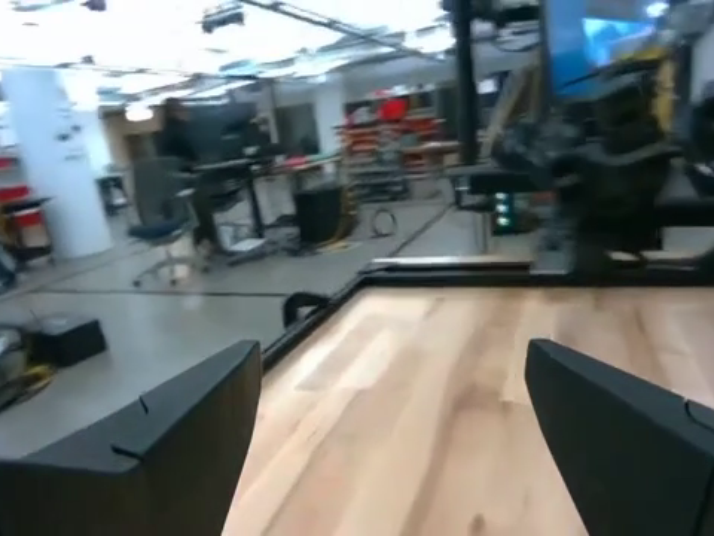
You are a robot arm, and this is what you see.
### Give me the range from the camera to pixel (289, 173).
191.6 inches

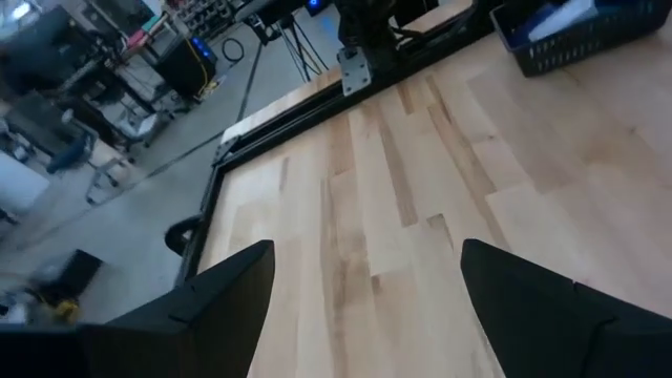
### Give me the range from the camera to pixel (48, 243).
149.7 inches

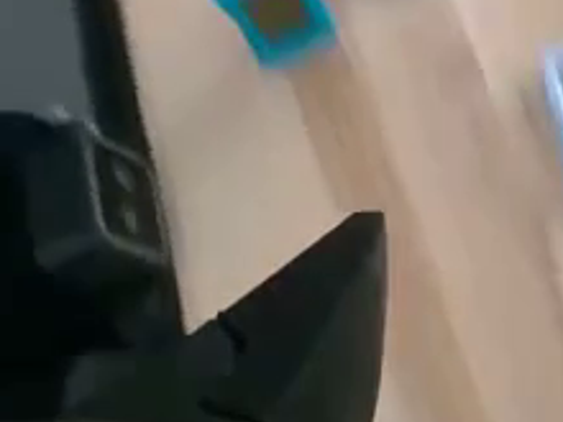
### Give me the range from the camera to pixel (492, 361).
12.4 inches

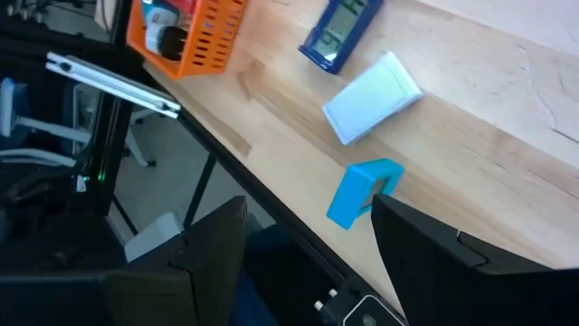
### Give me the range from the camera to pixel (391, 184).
8.0 inches

